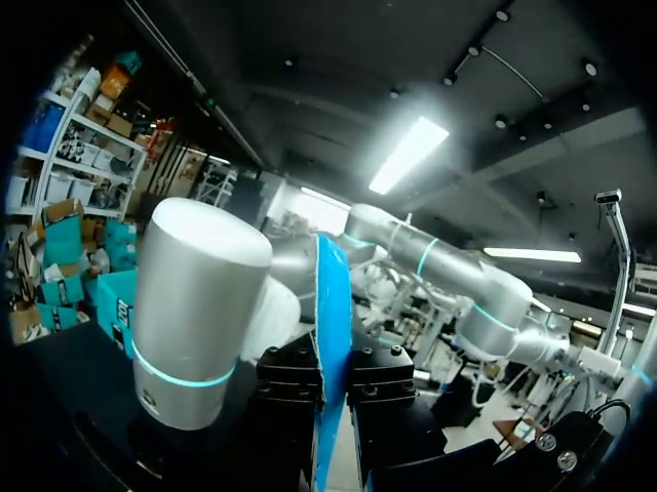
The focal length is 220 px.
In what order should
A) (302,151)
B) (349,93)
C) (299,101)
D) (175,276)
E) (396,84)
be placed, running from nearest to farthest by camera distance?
(175,276), (396,84), (349,93), (299,101), (302,151)

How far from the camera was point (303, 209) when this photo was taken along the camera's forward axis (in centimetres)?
489.8

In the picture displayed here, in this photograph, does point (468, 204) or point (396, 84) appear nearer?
point (396, 84)

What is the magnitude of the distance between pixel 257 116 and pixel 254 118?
8.3cm

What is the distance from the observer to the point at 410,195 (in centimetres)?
411.4

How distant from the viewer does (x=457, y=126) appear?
74.51 inches

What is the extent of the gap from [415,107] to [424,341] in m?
2.594

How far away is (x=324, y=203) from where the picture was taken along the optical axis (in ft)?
16.185

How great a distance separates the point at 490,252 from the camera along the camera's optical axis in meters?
4.002

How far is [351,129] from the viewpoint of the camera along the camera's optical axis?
3039 mm

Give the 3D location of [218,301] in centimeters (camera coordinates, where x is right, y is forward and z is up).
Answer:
(-5.9, 9.8, -2.5)

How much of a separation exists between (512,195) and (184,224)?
3.464 metres

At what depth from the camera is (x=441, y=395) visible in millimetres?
1562

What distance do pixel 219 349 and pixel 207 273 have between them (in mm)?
50

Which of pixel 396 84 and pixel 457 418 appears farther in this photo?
pixel 396 84

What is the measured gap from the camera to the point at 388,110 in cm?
227.0

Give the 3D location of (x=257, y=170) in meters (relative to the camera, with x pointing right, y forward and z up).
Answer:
(-1.932, 4.916, 2.038)
